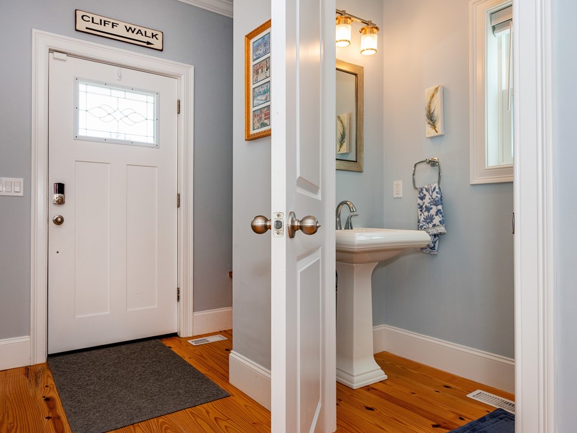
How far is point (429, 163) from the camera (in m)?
2.35
